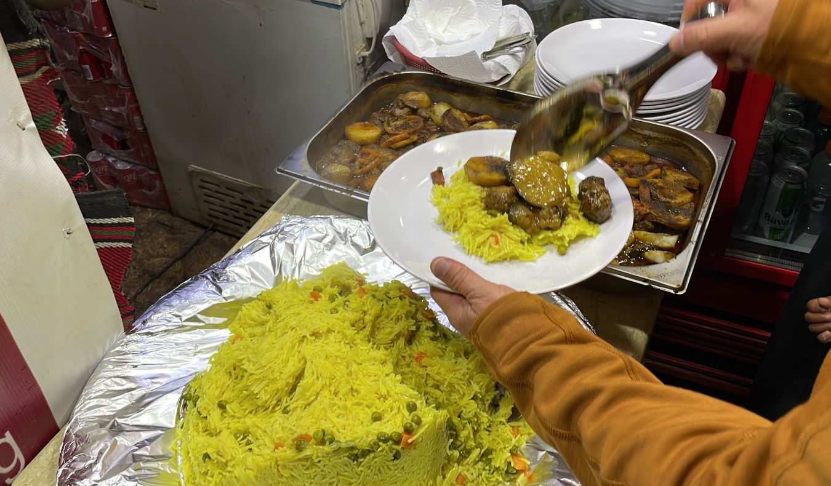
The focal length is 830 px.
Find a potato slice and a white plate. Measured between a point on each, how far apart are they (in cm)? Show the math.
Potato slice: at (539, 181), depth ≈ 88.9 cm
White plate: at (430, 242), depth ≈ 88.7 cm
Difference in the image plane ≈ 13.4 cm
Depth difference = 88.9 - 88.7 = 0.2 cm
Distance = sqrt(difference in the image plane^2 + depth difference^2) = sqrt(13.4^2 + 0.2^2) = 13.4 cm
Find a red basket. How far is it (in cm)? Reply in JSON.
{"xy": [412, 58], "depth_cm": 123.6}
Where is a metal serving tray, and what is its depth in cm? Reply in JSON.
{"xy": [513, 109], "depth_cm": 118.2}
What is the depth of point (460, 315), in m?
0.819
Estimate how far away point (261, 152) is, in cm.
147.2
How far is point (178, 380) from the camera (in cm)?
87.4
